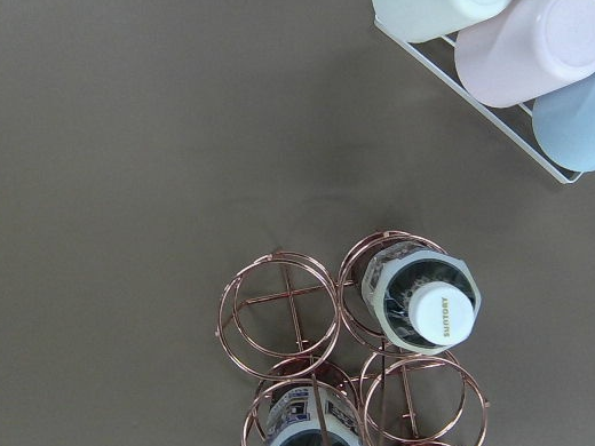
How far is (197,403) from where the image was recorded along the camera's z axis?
0.489 metres

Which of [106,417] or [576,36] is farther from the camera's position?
[106,417]

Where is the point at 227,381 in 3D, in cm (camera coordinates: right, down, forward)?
(-6.4, 14.5, 48.7)

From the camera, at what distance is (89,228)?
492 mm

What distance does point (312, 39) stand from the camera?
0.476 meters

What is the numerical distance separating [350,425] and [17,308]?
1.091ft

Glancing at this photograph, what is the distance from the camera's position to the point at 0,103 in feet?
1.619

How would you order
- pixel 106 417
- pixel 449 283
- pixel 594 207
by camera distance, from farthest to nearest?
pixel 106 417, pixel 594 207, pixel 449 283

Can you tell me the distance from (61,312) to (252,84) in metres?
0.272

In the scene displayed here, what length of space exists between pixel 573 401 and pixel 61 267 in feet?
1.575

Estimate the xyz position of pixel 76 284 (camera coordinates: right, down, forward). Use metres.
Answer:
(-0.203, 0.056, 0.493)

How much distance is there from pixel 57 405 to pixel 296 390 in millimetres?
252

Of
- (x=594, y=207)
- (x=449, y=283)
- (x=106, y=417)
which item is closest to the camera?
(x=449, y=283)

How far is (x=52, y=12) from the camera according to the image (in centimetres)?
48.9

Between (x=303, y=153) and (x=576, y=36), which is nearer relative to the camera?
(x=576, y=36)

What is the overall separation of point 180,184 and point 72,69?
14.3 cm

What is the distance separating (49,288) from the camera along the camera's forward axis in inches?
19.49

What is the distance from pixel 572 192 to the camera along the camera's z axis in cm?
46.4

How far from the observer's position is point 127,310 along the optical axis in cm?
49.1

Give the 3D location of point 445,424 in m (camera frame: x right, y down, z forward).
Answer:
(0.134, 0.183, 0.477)

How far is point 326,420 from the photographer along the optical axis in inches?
13.08

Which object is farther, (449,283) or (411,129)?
(411,129)

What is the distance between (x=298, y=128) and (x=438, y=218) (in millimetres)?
150
